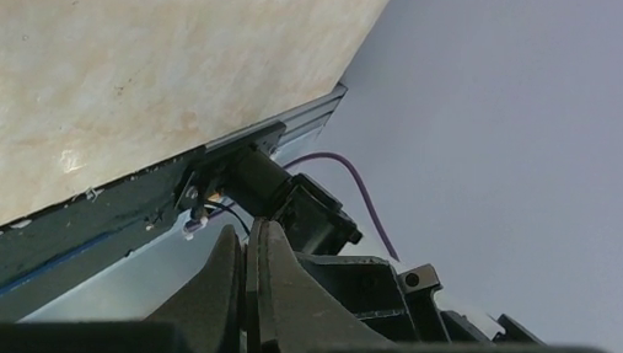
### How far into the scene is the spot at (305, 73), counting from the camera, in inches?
24.2 in.

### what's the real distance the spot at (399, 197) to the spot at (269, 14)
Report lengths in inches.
18.8 in.

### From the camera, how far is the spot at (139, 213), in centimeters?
46.0 cm.

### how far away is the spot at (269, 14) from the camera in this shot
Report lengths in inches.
16.8 in.

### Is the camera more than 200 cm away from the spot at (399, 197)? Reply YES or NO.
NO.

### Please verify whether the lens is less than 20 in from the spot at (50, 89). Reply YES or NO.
YES.

